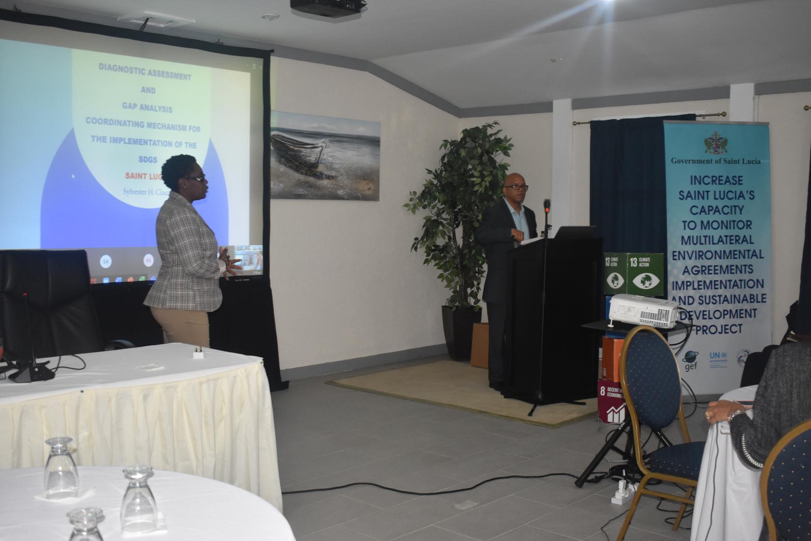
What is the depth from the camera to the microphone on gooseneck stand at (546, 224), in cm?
456.2
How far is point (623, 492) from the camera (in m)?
3.631
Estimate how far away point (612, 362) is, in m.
5.055
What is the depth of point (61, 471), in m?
1.571
